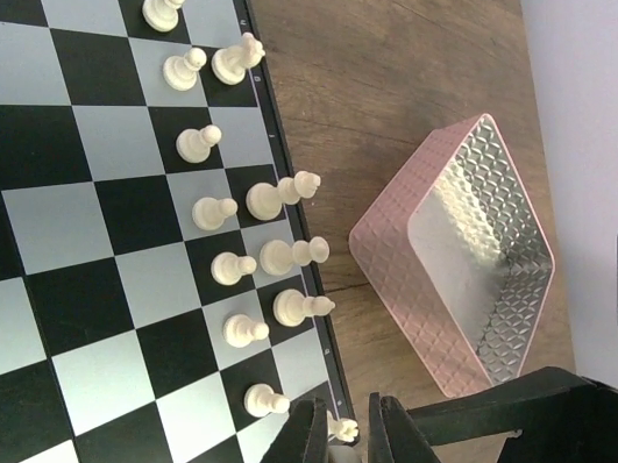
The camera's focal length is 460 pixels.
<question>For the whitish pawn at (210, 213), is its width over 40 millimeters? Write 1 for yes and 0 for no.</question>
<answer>0</answer>
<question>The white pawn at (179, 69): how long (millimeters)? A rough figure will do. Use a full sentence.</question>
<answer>Measured end to end, the white pawn at (179, 69) is approximately 21 millimeters.</answer>
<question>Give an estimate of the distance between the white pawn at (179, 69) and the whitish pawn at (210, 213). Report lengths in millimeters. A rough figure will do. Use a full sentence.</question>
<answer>The vector from the white pawn at (179, 69) to the whitish pawn at (210, 213) has a length of 69 millimeters.</answer>
